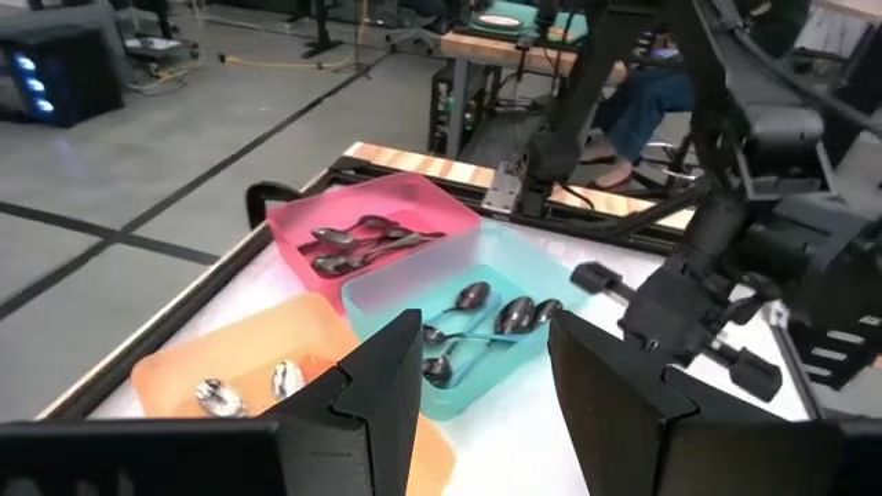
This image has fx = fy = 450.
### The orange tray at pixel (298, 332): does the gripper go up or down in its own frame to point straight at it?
Down.

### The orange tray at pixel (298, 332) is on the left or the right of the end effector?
Left.

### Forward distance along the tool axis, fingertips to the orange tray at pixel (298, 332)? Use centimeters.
33.8 cm forward.

